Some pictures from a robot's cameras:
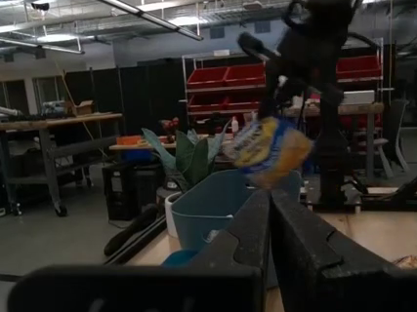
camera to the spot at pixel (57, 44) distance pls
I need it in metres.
The spot at pixel (57, 44) sits 5.03 meters from the camera.
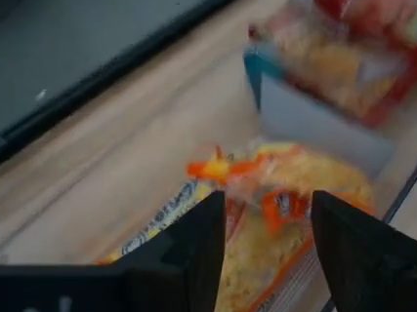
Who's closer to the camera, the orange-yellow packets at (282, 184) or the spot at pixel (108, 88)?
From the camera's viewpoint, the closer of the orange-yellow packets at (282, 184) and the spot at pixel (108, 88) is the orange-yellow packets at (282, 184).
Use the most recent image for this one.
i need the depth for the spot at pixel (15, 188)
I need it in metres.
The spot at pixel (15, 188) has a depth from the camera of 0.32 meters.
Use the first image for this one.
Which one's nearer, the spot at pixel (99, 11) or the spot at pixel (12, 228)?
Looking at the spot at pixel (99, 11) and the spot at pixel (12, 228), the camera sits closer to the spot at pixel (12, 228).
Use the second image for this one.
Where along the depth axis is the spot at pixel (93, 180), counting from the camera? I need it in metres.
Seen from the camera, the spot at pixel (93, 180) lies at a depth of 0.31 meters.
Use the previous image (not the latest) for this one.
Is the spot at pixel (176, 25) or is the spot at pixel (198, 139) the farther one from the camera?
Of the spot at pixel (176, 25) and the spot at pixel (198, 139), the more distant from the viewpoint is the spot at pixel (176, 25).
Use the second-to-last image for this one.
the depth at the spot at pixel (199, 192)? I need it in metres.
The depth of the spot at pixel (199, 192) is 0.55 meters.
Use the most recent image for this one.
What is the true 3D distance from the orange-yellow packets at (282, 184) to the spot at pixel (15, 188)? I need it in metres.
In the real scene, the orange-yellow packets at (282, 184) and the spot at pixel (15, 188) are separated by 0.27 meters, point to point.
